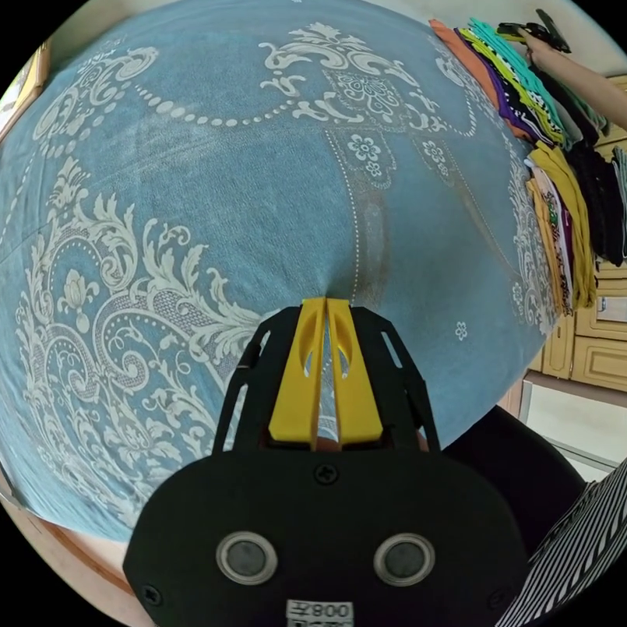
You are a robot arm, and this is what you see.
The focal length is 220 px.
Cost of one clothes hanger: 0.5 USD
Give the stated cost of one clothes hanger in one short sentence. One clothes hanger costs 0.5 USD.
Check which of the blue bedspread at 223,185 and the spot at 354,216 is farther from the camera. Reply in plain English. Comparing the blue bedspread at 223,185 with the spot at 354,216, the object at greater depth is the spot at 354,216.
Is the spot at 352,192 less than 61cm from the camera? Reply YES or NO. YES
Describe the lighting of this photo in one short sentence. The scene is brightly and fairly evenly lit.
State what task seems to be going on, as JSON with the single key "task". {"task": "handling and sorting clothes into piles"}
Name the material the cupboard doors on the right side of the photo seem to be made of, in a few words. Light-coloured wood
